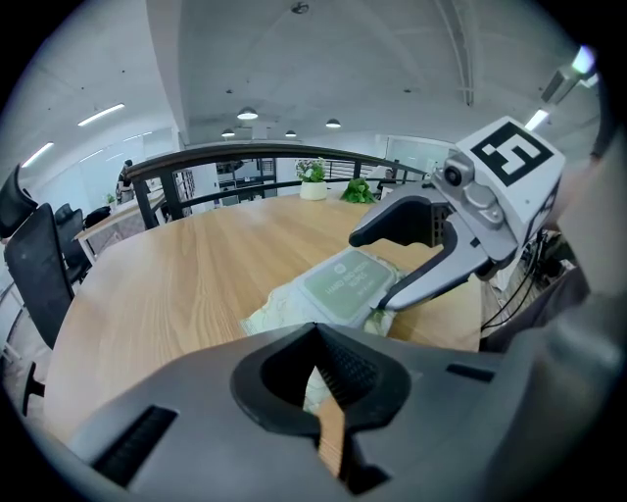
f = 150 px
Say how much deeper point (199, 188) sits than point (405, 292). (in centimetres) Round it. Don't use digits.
four hundred forty-nine centimetres
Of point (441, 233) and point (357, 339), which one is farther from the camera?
point (441, 233)
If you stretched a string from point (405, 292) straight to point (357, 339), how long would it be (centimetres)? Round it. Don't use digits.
five centimetres
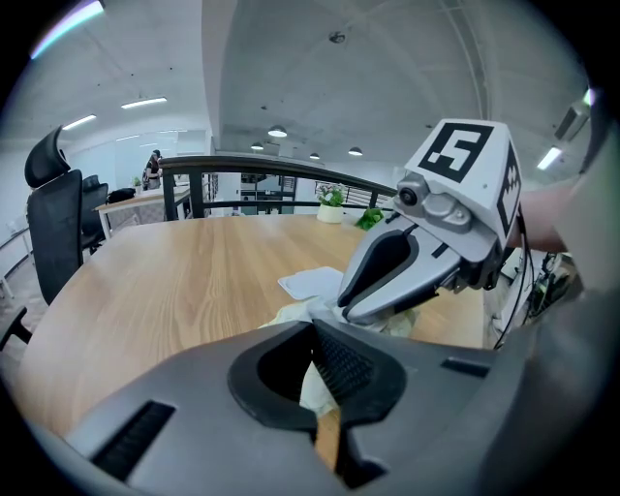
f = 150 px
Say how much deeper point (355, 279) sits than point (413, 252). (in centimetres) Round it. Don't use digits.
three centimetres
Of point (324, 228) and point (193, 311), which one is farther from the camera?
point (324, 228)
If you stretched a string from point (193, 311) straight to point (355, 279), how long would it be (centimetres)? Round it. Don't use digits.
twenty-two centimetres
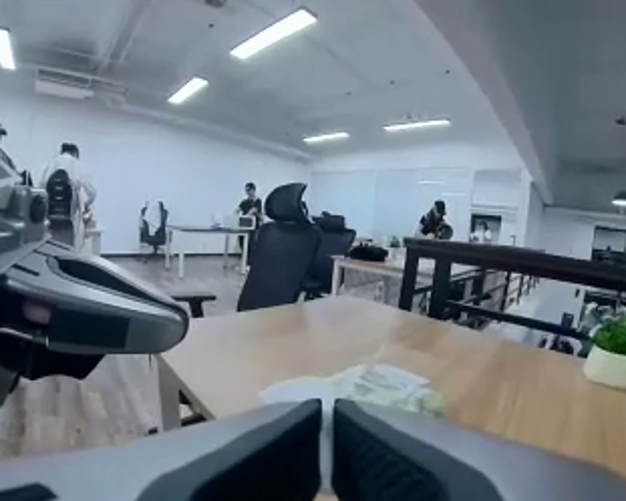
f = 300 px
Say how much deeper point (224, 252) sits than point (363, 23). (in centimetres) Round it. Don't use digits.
two hundred sixty-seven centimetres
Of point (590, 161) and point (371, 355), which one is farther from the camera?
point (590, 161)
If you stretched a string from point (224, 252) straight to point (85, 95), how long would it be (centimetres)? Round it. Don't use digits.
three hundred ninety centimetres
